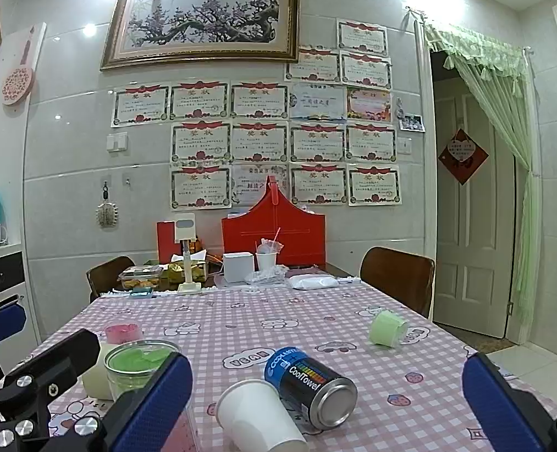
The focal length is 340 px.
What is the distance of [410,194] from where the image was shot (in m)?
1.637

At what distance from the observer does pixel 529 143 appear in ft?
5.644

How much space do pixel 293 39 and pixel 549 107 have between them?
169.4cm

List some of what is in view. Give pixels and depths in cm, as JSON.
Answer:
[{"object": "white paper cup", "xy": [263, 429], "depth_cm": 25.9}, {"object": "green cup", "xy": [387, 328], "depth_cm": 52.0}]

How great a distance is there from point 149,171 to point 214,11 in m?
0.851

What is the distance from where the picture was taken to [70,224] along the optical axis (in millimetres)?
1411

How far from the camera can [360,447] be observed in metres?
0.284

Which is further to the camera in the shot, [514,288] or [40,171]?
[514,288]

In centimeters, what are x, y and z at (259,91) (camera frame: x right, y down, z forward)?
(-10.1, -63.0, 150.7)

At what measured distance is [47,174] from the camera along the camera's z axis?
138.1 centimetres

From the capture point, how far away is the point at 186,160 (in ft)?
4.851

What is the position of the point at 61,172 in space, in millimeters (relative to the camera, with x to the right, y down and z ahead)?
(-1056, -280, 1392)

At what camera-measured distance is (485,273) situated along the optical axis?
2.099 m

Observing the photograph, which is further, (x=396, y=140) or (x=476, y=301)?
(x=476, y=301)

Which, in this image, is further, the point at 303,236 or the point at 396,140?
the point at 396,140

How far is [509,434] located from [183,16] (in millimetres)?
1830

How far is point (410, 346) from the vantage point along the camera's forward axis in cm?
52.5

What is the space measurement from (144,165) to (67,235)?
20.21 inches
